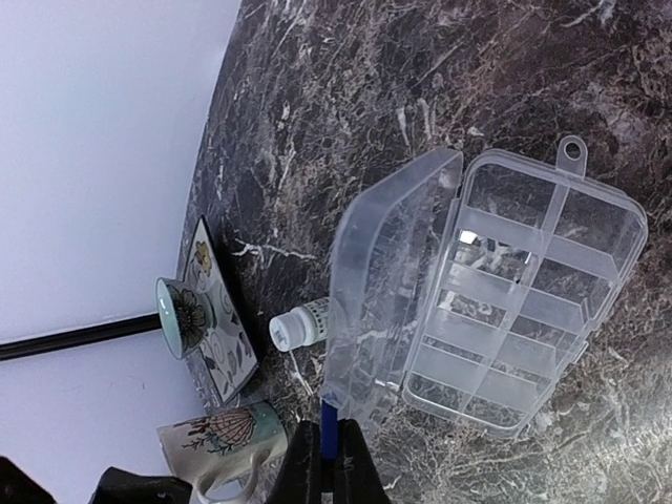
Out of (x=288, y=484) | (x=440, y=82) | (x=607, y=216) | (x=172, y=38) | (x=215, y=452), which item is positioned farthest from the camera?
(x=172, y=38)

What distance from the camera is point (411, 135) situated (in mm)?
192

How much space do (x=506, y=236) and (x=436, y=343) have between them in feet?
0.25

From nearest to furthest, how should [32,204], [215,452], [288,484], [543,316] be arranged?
1. [288,484]
2. [543,316]
3. [215,452]
4. [32,204]

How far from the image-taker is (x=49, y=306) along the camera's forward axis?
0.59 metres

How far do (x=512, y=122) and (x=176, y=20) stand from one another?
0.39 m

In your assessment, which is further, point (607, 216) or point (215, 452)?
point (215, 452)

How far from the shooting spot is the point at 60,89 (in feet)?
1.05

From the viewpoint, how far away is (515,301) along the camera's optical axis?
0.16 meters

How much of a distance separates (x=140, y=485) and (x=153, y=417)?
2.012 ft

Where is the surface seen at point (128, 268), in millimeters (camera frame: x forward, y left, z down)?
(639, 391, 30)

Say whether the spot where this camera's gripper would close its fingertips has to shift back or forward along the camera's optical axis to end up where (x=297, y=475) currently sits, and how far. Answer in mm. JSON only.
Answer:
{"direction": "back", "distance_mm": 27}

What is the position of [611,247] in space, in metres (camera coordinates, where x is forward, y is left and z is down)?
(0.116, -0.117, -0.002)

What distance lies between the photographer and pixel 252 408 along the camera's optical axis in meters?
0.39

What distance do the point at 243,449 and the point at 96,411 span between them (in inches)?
20.43

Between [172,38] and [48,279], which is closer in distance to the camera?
[172,38]

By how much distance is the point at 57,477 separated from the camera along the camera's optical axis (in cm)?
49.5

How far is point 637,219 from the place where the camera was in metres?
0.10

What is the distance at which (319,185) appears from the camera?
266 millimetres

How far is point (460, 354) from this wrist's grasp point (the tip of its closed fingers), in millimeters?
118

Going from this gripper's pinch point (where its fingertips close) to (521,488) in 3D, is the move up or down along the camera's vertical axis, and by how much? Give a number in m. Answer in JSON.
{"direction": "down", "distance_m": 0.084}

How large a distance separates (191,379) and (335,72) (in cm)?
76.4

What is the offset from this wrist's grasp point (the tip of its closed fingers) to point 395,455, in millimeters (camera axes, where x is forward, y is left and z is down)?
(145, -52, 100)

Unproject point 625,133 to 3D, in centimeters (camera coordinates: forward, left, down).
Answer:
(10.3, -11.9, -4.7)

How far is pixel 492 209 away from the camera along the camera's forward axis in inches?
6.27

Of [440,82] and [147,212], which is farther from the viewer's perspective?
[147,212]

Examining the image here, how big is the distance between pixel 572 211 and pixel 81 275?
734mm
